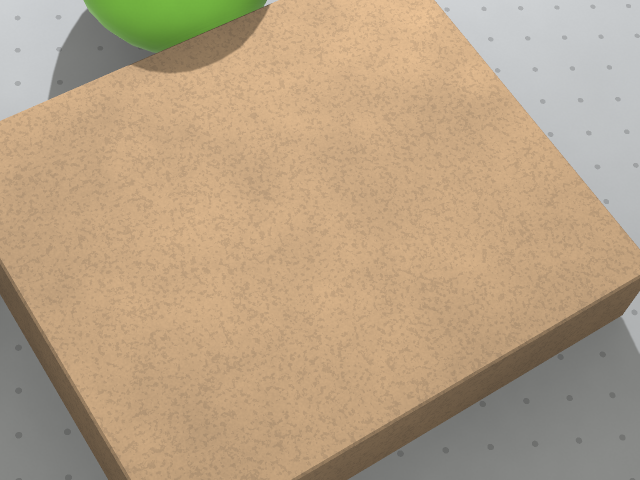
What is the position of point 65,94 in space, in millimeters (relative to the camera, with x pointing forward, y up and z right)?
(431, 49, -85)

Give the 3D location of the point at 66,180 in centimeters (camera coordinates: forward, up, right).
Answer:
(41.5, 1.9, -8.2)

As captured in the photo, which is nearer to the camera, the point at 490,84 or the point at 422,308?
the point at 422,308

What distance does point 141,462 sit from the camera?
1.221ft

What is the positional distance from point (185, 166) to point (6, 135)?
59 mm

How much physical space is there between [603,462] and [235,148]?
0.160 metres

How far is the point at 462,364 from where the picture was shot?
15.70 inches

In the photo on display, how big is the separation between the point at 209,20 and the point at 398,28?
67 millimetres

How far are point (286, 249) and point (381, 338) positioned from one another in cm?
4.2

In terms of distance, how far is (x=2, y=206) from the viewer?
40.8 centimetres

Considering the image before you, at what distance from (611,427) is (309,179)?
13.2 cm

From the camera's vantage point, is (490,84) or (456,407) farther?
(490,84)

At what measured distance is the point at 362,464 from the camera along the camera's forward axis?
0.409 m

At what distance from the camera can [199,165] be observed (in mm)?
423

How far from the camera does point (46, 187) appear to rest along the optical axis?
0.413 m

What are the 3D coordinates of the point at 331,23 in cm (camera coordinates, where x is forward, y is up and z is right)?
(45.8, 7.7, 0.4)

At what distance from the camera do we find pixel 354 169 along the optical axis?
1.408ft

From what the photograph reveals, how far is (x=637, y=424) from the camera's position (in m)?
0.436

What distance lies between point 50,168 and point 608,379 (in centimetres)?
20.1

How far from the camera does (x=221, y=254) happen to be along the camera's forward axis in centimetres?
40.8
